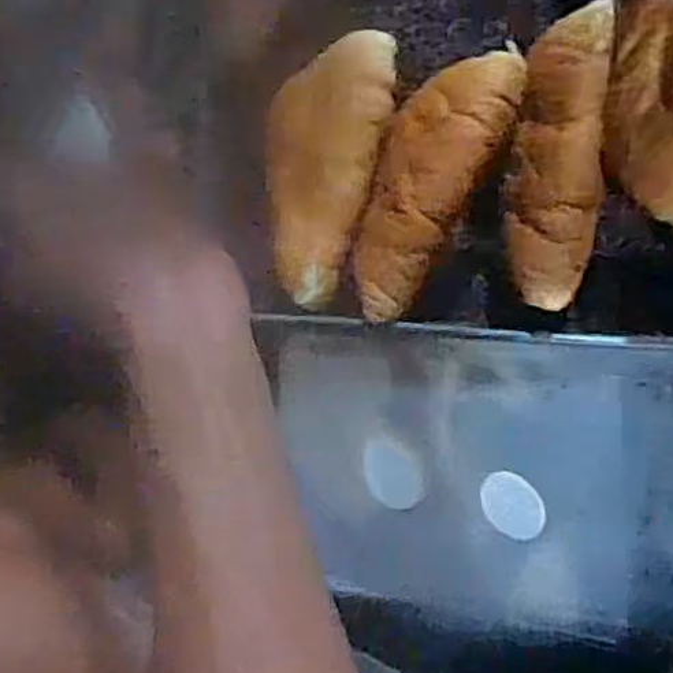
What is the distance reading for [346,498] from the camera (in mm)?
518

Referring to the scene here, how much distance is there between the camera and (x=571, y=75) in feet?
1.38

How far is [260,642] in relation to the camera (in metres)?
0.31

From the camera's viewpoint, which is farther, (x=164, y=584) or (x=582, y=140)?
(x=582, y=140)

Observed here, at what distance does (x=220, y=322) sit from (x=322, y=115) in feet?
0.58

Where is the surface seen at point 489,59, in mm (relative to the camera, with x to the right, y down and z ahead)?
(75, -137, 429)

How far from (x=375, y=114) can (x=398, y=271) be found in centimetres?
8.4

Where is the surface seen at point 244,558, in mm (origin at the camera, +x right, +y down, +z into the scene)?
(-33, 81, 319)

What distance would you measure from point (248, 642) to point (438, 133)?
10.16 inches

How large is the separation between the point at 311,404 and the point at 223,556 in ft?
0.69

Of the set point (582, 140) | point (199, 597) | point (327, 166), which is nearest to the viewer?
point (199, 597)

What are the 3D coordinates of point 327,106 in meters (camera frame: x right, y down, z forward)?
(-0.005, -0.124, 0.467)

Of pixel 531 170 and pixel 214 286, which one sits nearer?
pixel 214 286

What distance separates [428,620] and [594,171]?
0.863 ft

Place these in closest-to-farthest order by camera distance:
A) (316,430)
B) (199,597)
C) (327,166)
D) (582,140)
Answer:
(199,597), (582,140), (327,166), (316,430)

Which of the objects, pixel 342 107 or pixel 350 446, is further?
pixel 350 446

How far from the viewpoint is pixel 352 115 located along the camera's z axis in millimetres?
456

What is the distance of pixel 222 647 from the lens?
12.13 inches

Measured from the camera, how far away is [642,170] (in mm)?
446

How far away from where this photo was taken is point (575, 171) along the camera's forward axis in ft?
1.38

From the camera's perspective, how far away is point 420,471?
0.50 meters

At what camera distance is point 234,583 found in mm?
316
